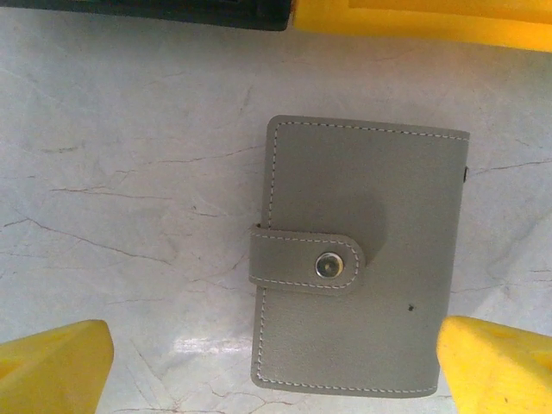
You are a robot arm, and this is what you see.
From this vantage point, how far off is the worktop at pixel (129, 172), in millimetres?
138mm
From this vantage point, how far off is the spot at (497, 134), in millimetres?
143mm
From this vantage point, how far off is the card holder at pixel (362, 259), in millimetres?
121mm
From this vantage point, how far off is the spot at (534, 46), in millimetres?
111mm
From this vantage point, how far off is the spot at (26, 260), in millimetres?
140mm
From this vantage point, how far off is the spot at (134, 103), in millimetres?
136mm
